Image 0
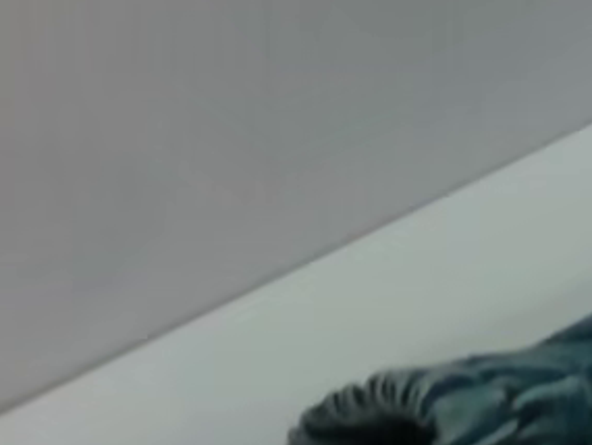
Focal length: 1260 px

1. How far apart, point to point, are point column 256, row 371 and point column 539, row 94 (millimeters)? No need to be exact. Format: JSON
{"answer_mm": 117}
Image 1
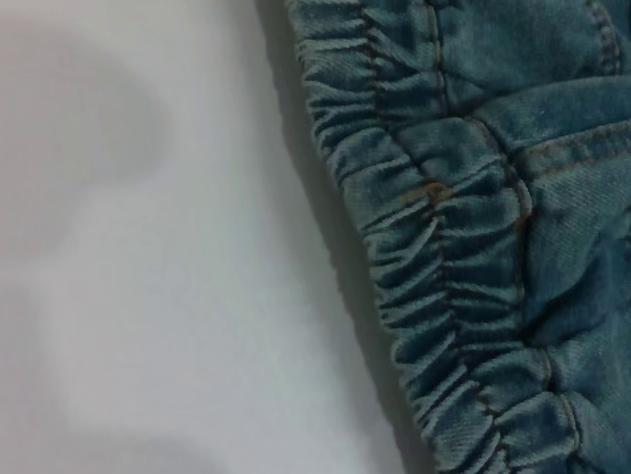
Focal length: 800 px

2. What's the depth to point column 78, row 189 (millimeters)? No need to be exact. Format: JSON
{"answer_mm": 188}
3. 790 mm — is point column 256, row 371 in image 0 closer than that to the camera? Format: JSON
{"answer": true}
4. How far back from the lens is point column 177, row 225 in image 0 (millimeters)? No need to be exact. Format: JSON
{"answer_mm": 324}
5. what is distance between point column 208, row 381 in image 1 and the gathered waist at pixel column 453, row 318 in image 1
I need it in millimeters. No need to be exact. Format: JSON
{"answer_mm": 64}
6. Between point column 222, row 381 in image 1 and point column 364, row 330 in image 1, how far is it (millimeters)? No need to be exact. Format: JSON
{"answer_mm": 42}
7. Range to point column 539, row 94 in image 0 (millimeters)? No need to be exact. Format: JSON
{"answer_mm": 364}
